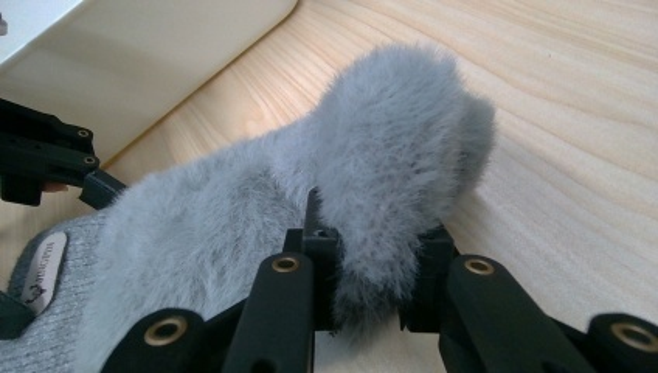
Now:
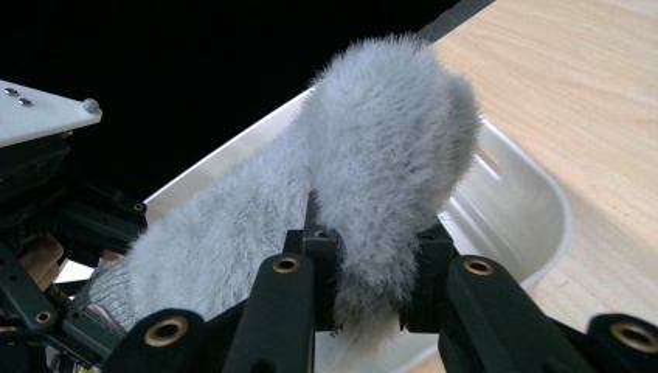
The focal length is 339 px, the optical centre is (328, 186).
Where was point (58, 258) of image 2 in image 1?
out of view
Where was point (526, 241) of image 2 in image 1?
out of view
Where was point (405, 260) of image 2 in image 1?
moved
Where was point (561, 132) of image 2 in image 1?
out of view
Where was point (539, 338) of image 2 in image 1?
on the gripper
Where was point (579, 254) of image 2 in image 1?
out of view
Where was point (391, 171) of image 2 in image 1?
moved
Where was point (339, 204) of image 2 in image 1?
moved
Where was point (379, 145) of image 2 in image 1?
moved
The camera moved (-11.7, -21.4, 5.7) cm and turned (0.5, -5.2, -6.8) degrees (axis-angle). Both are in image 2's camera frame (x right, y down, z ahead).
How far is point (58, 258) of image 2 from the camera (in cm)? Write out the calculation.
Match in image 1: out of view, so can't triangulate
Estimated depth ≈ 20.3 cm
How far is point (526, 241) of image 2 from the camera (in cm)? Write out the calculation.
Match in image 1: out of view, so can't triangulate
Estimated depth ≈ 19.5 cm
